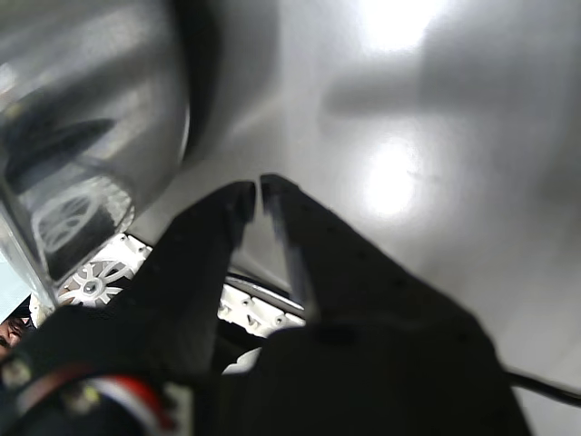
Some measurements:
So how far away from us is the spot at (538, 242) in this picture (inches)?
5
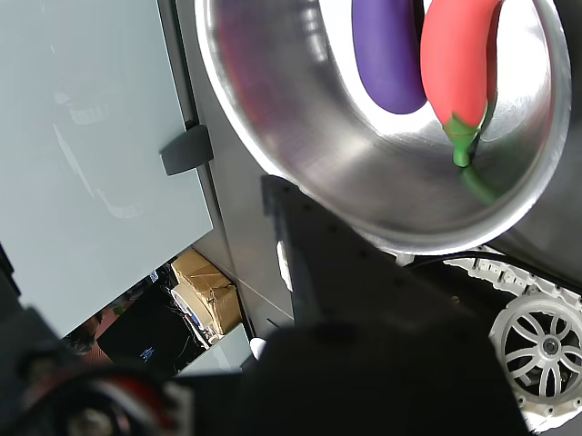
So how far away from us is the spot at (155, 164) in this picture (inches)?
19
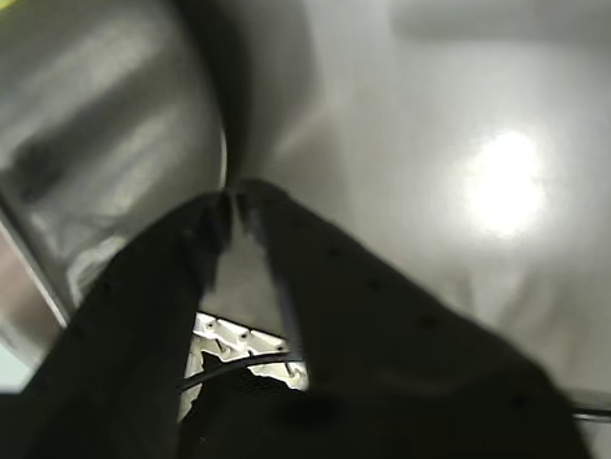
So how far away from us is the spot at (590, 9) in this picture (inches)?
4
